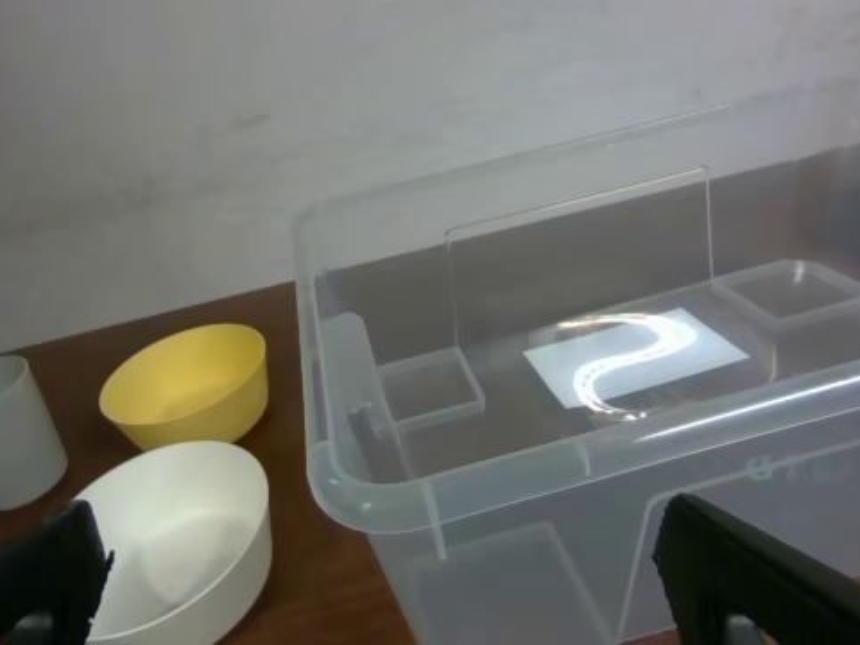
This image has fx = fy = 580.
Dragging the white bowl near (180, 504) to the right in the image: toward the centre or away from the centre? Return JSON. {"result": "toward the centre"}
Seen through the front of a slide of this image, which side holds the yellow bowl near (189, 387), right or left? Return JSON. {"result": "left"}
